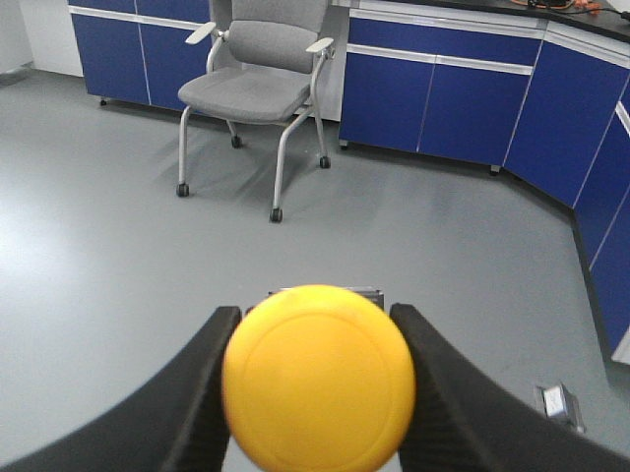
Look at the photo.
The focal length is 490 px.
Operator: How much farther from the camera is point (78,345) than the yellow switch near (317,372)?
Robot: 1.32 m
Operator: I need the actual distance from the yellow switch near (317,372) to point (542,109), not the on-screen one.
Robot: 2.23 m
Operator: For this image, is point (542,73) less than 0.82 m away from the camera? (yes/no)
Robot: No
Operator: Does point (475,202) appear closer to the camera than point (352,409) in this picture? (yes/no)
Robot: No
Operator: Point (542,109) is how far from the camera?
Robot: 2.04 m
